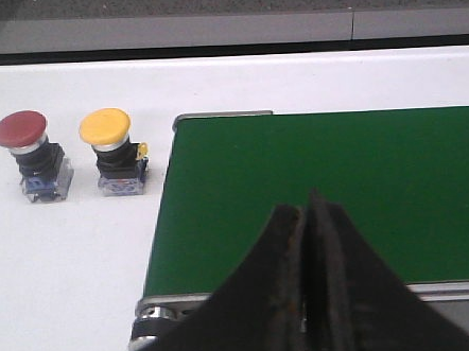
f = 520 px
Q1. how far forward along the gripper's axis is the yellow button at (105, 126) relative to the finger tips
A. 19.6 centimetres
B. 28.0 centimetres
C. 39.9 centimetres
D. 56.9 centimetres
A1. B

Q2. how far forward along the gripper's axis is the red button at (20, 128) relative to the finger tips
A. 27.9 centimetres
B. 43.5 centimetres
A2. A

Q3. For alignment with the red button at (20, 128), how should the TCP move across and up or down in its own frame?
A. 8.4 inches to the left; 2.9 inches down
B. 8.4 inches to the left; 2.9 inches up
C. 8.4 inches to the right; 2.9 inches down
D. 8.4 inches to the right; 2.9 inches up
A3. A

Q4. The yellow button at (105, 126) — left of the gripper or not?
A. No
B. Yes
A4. B

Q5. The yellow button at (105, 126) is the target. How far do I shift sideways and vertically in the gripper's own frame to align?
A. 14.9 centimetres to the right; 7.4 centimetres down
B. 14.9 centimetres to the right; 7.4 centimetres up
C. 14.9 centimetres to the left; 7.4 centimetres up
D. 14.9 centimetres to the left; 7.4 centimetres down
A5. D

